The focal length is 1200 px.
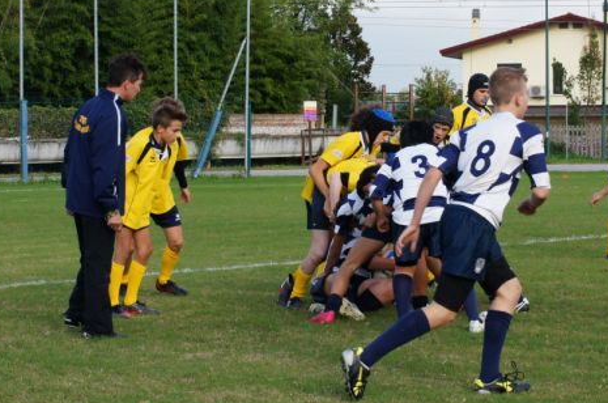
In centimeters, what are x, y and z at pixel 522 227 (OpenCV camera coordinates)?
(332, 39, 1822)

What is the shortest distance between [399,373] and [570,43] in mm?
61328

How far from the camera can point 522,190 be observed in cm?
2912

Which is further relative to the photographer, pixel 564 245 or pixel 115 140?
pixel 564 245

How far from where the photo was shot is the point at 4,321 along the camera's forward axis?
375 inches

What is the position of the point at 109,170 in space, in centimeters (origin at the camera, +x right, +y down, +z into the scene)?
(-137, -22, 850)

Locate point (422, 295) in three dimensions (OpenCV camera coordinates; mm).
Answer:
(946, 744, 9561)

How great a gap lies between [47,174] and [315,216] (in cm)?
2746

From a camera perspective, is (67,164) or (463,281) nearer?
(463,281)

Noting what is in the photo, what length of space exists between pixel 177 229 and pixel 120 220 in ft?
7.28

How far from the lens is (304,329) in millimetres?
9213

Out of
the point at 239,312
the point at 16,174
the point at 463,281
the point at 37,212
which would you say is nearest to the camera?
the point at 463,281

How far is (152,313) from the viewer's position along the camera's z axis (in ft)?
32.5

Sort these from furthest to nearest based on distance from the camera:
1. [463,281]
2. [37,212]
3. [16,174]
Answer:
[16,174] → [37,212] → [463,281]

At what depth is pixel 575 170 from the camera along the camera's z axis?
137 ft

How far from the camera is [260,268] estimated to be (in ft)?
43.1

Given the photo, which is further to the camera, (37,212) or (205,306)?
(37,212)

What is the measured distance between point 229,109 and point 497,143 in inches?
1558

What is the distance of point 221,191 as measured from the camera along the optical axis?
96.1 feet

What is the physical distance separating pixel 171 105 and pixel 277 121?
142ft

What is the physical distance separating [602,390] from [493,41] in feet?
208

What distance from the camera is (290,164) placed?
158 feet

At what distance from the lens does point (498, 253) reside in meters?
6.90
